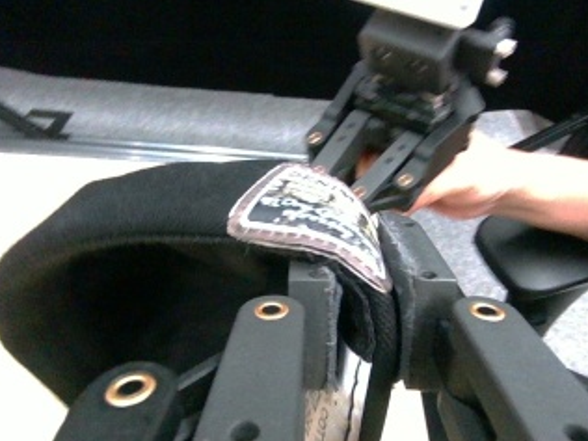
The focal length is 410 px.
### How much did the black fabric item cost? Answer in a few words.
Can't tell from the photo.

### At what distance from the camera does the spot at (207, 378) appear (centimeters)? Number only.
6.6

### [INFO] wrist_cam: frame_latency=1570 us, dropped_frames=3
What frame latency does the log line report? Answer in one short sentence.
The log line reports a frame latency of 1570 us.

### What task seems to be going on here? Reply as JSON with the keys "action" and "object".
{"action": "handling with two grippers", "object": "black fabric item"}

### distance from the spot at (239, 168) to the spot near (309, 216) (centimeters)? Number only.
2.5

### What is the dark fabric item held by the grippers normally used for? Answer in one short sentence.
It looks like a cap or hat, which is normally worn on the head.

